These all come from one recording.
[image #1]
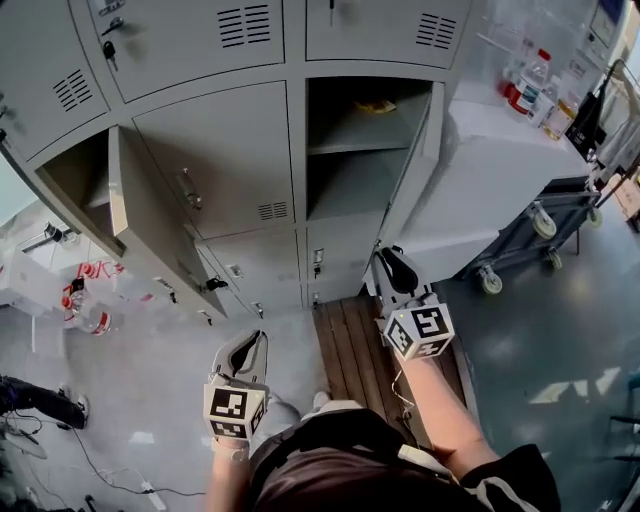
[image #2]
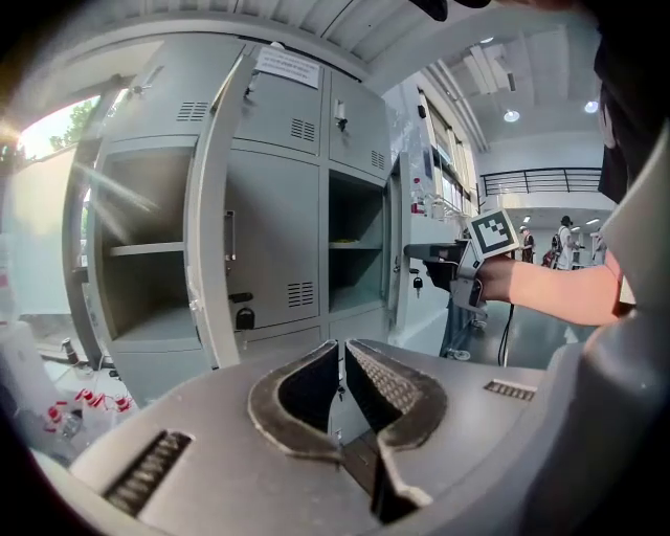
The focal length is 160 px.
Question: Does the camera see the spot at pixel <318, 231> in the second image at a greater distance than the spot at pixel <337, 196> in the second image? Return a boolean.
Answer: False

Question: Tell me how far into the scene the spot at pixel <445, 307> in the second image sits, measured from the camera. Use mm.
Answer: Approximately 845 millimeters.

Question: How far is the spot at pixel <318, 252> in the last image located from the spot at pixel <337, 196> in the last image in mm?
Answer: Close to 363 millimeters.

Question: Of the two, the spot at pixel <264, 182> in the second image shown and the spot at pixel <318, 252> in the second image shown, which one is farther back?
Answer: It would be the spot at pixel <318, 252> in the second image shown.

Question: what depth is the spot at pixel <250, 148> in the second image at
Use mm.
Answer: Close to 289 millimeters.

